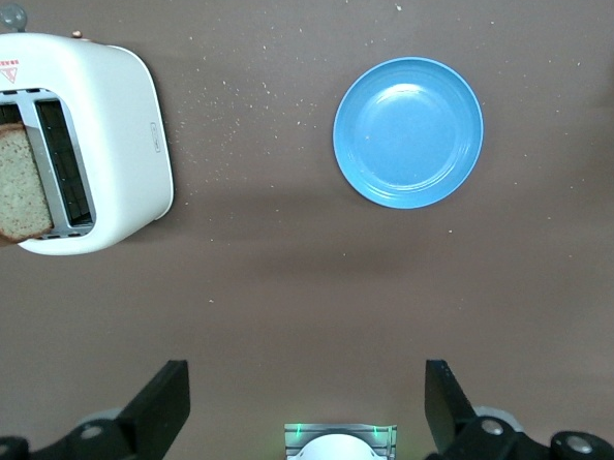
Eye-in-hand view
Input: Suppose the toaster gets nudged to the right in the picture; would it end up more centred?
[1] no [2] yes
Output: [2]
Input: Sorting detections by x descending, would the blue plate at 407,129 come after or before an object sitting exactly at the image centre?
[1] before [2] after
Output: [1]
